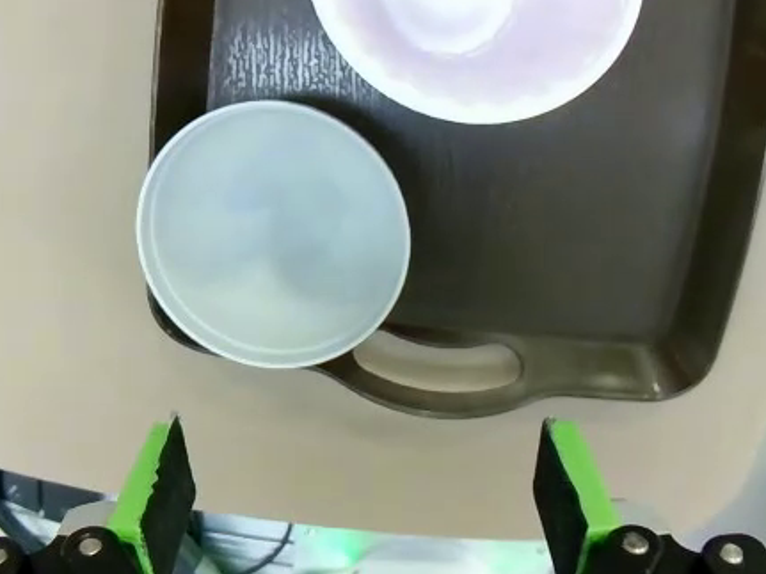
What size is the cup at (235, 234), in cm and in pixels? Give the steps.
Physical span ~ 11.7 cm
Edges: (135, 234), (409, 234)
Span in pixels = 409 - 135 = 274 px
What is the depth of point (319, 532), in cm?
55.4
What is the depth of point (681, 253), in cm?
30.4
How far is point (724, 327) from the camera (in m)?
0.292
